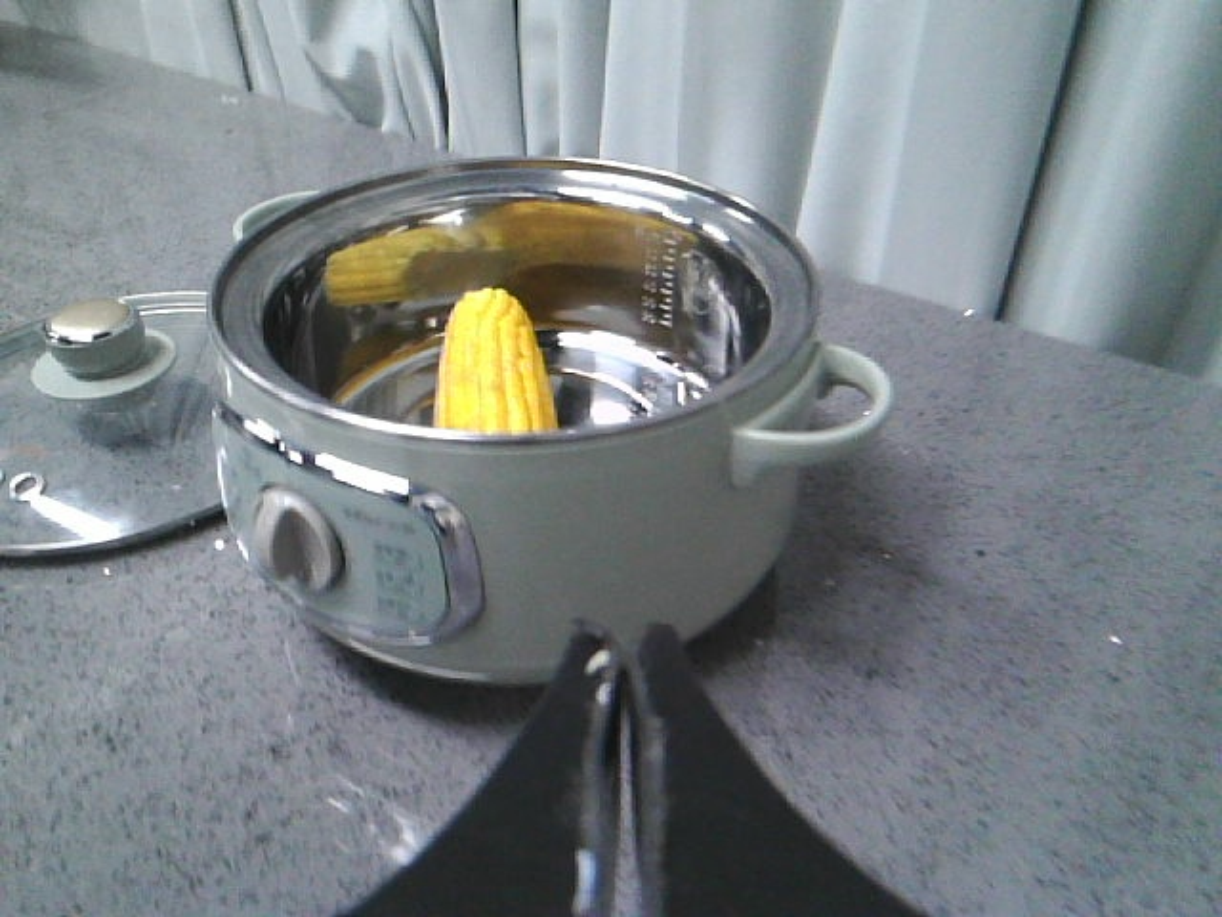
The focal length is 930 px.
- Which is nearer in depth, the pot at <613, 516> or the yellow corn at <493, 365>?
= pot
